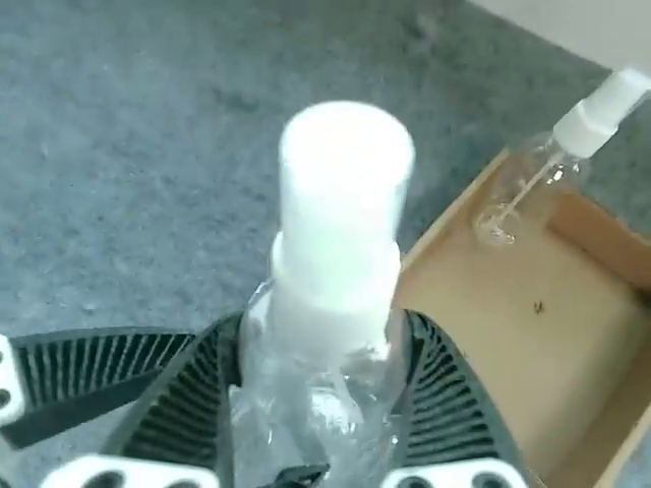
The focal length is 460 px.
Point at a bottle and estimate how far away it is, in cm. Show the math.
Position in the image: (547, 167)
Edges: (538, 135), (585, 177)
Span in pixels = √((585 − 538)² + (177 − 135)²) = 63 px
Real span ≈ 3.2 cm
Distance = focal length × real span ÷ span in pixels = 460 × 3.2 ÷ 63 = 23.4 cm
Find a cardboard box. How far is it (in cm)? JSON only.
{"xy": [547, 317], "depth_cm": 29.9}
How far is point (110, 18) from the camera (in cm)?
39.2
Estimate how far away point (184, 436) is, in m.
0.083
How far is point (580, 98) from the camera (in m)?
0.363
